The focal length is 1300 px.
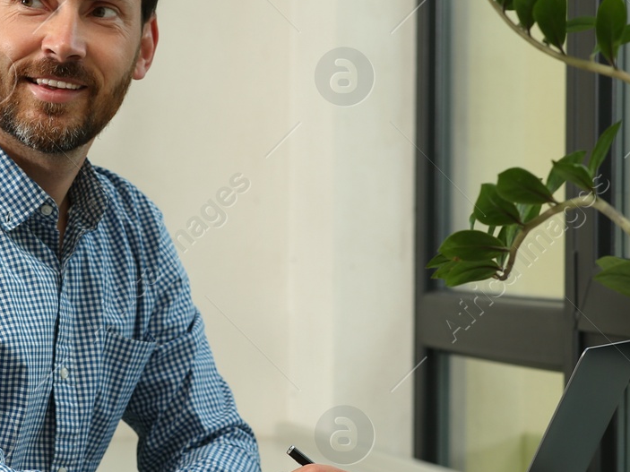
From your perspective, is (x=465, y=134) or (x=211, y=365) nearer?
(x=211, y=365)

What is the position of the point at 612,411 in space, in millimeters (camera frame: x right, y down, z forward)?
(298, 178, 1355)

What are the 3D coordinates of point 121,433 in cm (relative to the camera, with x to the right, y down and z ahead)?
(-37, 38, 246)

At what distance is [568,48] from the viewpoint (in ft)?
6.43

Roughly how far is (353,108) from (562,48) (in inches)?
49.1

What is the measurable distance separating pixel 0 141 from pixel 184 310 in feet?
1.07

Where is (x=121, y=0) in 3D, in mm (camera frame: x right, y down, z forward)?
(-222, -272, 1486)

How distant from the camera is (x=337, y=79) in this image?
2.45 meters

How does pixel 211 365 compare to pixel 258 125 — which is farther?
pixel 258 125

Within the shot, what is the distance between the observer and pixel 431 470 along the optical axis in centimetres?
193

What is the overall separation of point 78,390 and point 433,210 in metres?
1.11

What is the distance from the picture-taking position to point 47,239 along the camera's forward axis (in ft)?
4.64

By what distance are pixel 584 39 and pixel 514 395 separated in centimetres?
61

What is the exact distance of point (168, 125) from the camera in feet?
8.31

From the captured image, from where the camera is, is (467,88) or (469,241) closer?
(469,241)

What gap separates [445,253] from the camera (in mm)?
1250

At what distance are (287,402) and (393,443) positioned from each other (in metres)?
0.28

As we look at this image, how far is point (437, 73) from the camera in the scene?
2.40 m

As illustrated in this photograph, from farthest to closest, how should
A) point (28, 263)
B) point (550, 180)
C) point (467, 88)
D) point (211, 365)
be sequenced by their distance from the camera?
1. point (467, 88)
2. point (211, 365)
3. point (28, 263)
4. point (550, 180)

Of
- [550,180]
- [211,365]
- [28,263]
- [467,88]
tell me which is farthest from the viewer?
[467,88]

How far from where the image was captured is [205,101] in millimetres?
2553

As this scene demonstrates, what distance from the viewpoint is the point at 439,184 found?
2.40m

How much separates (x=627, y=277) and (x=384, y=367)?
1.34 meters
